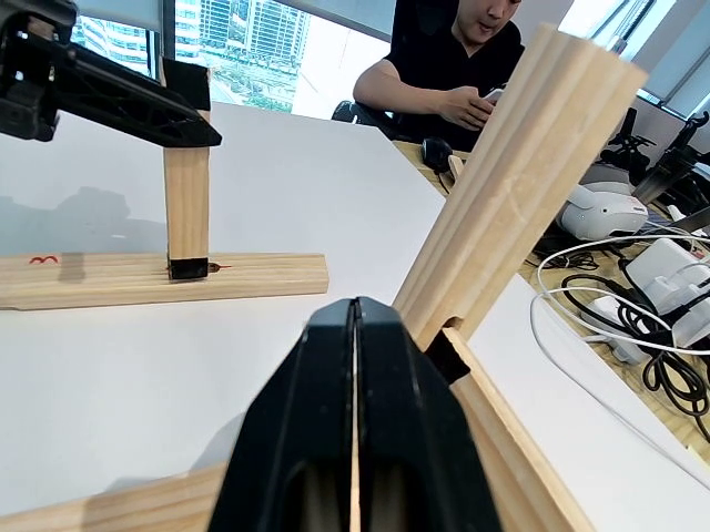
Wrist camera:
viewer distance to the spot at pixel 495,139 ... 10 cm
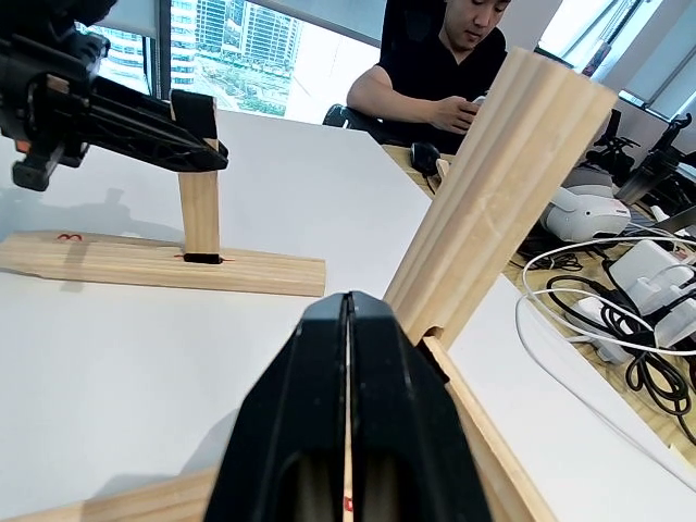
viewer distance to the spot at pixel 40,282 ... 24 cm
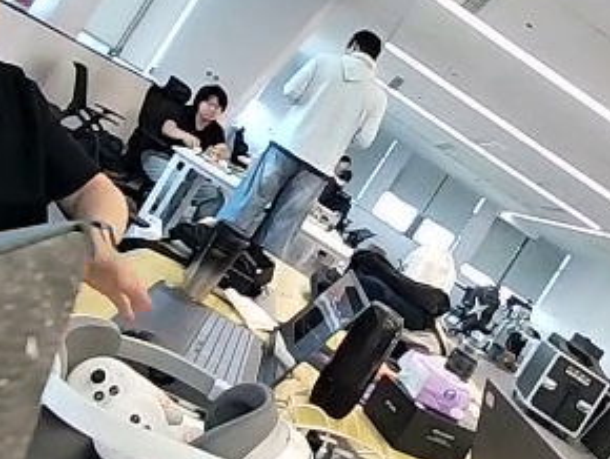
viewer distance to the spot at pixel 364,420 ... 127 cm
